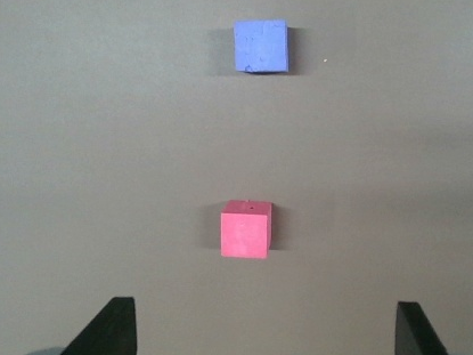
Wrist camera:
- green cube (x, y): Green cube not visible
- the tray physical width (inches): Not in view
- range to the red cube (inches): 22.3
